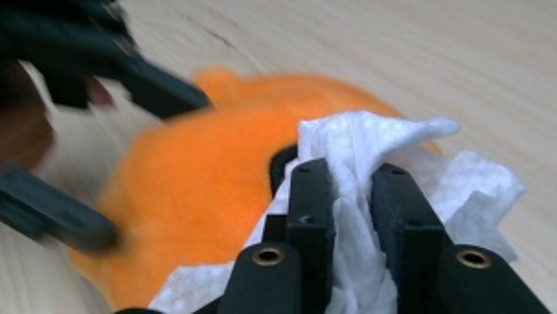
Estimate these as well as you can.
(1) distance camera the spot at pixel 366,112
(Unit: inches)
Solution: The camera is 4.4 in from the spot at pixel 366,112.
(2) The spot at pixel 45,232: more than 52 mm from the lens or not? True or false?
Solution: true
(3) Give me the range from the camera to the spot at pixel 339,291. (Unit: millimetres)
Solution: Around 78 mm.
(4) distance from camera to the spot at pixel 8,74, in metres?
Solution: That's 0.181 m.
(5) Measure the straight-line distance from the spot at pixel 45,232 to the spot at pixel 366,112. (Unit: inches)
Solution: It's about 4.1 in.
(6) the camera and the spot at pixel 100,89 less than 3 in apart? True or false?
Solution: false
